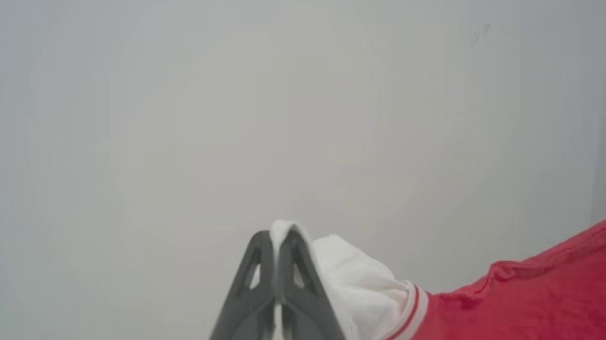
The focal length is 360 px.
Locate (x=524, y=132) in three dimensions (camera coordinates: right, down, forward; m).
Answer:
(0.341, -0.057, 0.573)

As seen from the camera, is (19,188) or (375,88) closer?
(19,188)

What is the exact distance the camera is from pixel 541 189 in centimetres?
60.9

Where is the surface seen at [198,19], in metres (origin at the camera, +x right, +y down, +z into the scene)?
(-0.133, -0.191, 0.467)

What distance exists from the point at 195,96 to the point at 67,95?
0.496ft

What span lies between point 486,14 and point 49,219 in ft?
2.144

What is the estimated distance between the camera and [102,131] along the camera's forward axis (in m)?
0.433

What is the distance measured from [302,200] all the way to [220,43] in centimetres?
23.6

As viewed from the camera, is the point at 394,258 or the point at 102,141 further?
the point at 394,258

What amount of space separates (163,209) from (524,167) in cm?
55.5

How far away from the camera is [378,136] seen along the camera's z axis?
529 mm

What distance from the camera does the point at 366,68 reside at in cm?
52.6

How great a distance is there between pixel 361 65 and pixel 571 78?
339mm

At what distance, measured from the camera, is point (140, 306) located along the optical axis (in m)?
0.478

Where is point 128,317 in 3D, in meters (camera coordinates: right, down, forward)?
(-0.250, 0.210, 0.478)

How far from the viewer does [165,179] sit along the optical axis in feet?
1.507

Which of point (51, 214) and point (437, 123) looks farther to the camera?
point (437, 123)

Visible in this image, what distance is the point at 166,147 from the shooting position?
1.502ft

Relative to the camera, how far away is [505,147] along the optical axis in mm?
569

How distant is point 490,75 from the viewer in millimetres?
548

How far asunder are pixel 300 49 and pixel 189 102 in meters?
0.167
